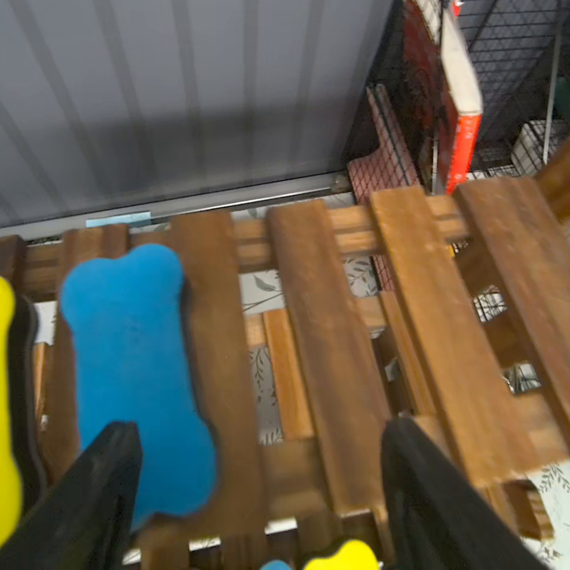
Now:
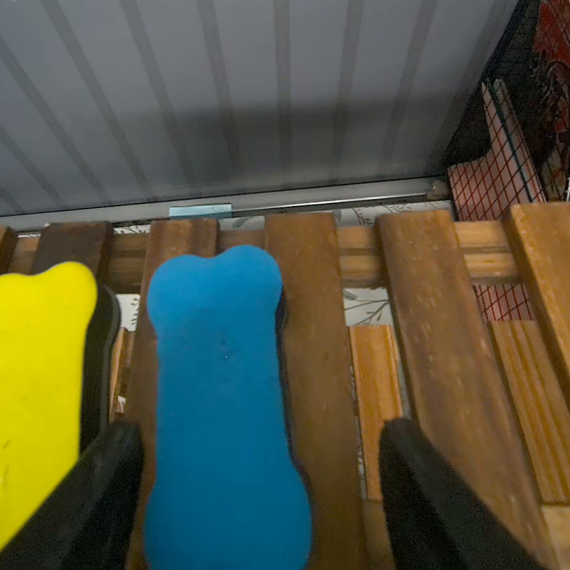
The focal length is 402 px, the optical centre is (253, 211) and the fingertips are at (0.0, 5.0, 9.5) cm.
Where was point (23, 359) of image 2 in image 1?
out of view
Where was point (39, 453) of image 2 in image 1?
out of view
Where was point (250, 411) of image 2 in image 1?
[159, 378]
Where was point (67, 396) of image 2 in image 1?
out of view
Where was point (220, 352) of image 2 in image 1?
[132, 337]
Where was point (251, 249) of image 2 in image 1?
[155, 247]
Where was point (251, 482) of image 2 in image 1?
[162, 432]
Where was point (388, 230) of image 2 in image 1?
[275, 220]
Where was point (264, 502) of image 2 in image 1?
[173, 445]
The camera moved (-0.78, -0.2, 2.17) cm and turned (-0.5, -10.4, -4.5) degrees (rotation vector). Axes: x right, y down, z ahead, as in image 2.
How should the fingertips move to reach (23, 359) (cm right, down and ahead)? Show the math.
Match in image 1: out of view, so can't triangulate
Depth ≈ 10.6 cm
Right of the camera ≈ -6.1 cm
Down from the camera ≈ 3.6 cm
Offset = (right, down, depth) - fingertips = (-6.1, 3.6, 10.6) - (0.0, 5.0, 9.5) = (-6.1, -1.4, 1.1) cm
If I closed now, would that point be between the fingertips? no
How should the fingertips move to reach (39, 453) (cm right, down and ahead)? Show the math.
Match in image 1: out of view, so can't triangulate
Depth ≈ 9.4 cm
Right of the camera ≈ -5.0 cm
Down from the camera ≈ 5.3 cm
Offset = (right, down, depth) - fingertips = (-5.0, 5.3, 9.4) - (0.0, 5.0, 9.5) = (-5.0, 0.3, -0.1) cm
If I closed now, would that point be between the fingertips? no
